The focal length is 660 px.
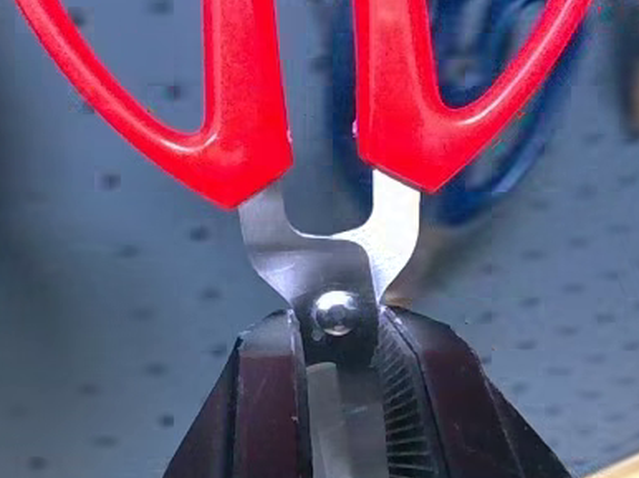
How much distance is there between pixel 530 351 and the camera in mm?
328

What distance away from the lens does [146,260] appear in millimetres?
224

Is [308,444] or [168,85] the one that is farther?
[168,85]

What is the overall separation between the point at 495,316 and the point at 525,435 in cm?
24.3

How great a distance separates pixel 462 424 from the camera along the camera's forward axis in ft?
0.229

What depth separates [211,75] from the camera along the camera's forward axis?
8.5cm

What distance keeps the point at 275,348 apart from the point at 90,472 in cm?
20.6

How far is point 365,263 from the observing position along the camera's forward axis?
0.103 meters

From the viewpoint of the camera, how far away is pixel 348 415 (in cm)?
10.4

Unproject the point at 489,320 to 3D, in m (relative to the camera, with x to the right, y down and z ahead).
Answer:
(0.078, 0.038, 0.304)

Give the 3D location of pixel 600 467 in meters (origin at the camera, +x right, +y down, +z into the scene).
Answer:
(0.167, 0.137, 0.389)

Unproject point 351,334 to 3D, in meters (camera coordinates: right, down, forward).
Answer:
(0.005, 0.015, 0.103)

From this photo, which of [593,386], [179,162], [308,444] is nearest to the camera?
[308,444]

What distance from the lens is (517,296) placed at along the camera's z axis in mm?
305

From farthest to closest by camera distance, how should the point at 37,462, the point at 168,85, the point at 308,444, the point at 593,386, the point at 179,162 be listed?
the point at 593,386 > the point at 37,462 > the point at 168,85 > the point at 179,162 > the point at 308,444

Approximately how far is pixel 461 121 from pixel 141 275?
15.9 centimetres

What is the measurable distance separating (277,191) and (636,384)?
352mm

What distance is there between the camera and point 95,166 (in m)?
0.204

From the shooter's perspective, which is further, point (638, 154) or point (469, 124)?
point (638, 154)

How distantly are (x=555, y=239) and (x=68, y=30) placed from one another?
0.255 metres

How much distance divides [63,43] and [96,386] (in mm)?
177

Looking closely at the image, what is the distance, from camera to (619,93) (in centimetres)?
27.5
